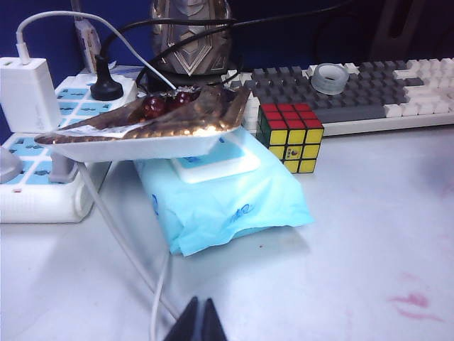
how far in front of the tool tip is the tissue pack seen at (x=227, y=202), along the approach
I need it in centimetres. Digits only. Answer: 14.1
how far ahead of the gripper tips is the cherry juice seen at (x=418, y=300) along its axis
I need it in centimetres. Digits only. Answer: 9.6
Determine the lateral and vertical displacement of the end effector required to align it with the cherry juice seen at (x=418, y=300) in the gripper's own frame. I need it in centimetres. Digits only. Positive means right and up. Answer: 14.3, -11.6
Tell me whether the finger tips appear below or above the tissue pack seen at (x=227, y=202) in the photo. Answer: below
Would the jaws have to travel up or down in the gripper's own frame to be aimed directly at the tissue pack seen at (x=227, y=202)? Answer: down
